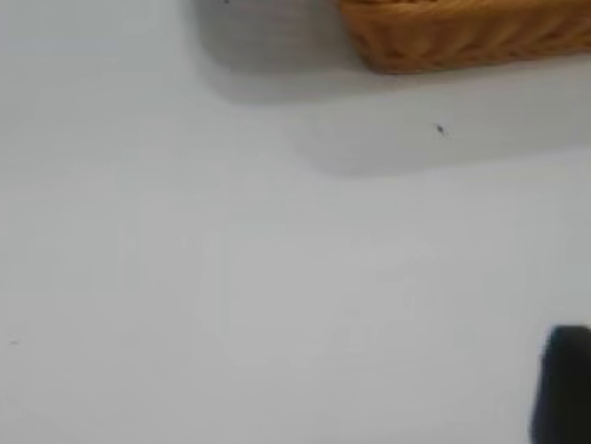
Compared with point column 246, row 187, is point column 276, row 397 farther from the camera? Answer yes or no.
No

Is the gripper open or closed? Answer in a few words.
Can't tell from this view

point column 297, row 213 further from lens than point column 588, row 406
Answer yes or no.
Yes

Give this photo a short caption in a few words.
Brown basket on a pale surface

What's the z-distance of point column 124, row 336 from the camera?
As far as I can tell, point column 124, row 336 is 36.4 cm from the camera.

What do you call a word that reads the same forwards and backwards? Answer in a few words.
A palindrome

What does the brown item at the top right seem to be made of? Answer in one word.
Wicker

